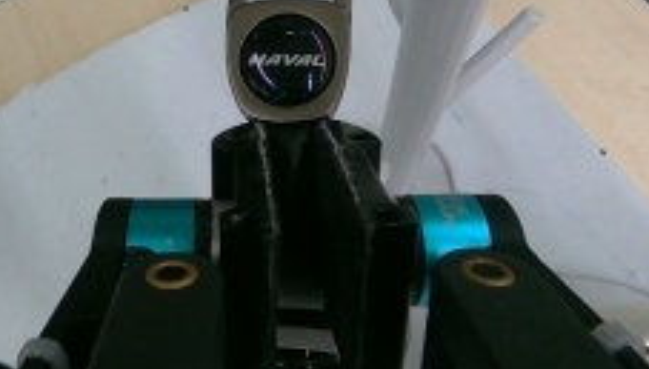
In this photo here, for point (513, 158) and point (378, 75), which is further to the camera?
point (378, 75)

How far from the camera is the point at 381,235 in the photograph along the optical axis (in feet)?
0.260

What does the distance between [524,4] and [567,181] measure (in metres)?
0.105

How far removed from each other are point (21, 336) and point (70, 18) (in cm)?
19.1

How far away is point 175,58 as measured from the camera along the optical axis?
13.19 inches

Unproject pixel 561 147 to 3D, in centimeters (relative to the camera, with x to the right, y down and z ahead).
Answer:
(10.9, -1.8, 31.1)

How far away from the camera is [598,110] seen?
1.087 ft

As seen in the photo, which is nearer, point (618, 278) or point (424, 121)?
point (424, 121)

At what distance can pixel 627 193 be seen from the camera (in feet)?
0.969

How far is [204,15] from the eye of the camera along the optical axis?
1.128 feet

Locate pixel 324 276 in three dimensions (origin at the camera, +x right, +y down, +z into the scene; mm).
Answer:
(0, 14, 99)

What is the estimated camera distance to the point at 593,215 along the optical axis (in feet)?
0.948

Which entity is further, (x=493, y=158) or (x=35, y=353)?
(x=493, y=158)

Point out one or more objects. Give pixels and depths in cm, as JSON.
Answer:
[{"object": "keychain", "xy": [284, 58], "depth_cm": 12.2}]

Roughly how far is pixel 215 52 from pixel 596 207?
0.199 meters

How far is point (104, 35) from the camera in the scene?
353mm

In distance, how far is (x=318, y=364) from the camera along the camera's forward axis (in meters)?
0.098

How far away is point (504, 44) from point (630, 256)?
0.114 metres
